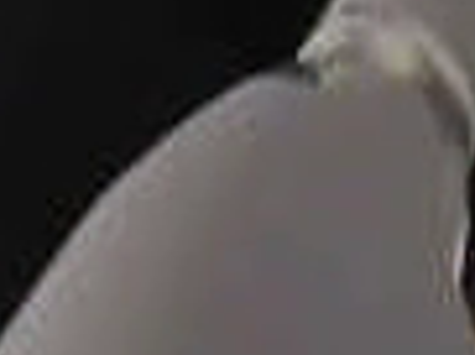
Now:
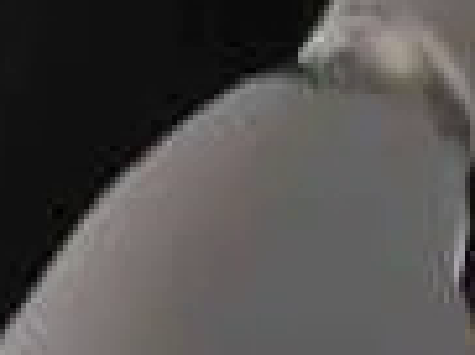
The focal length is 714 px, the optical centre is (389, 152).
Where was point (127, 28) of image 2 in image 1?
[118, 22]
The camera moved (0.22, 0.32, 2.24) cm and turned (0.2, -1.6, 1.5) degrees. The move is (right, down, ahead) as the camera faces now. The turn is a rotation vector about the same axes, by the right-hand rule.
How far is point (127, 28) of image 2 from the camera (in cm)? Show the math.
In image 1: (118, 22)
Lens distortion: too large to triangulate
Depth ≈ 80.7 cm
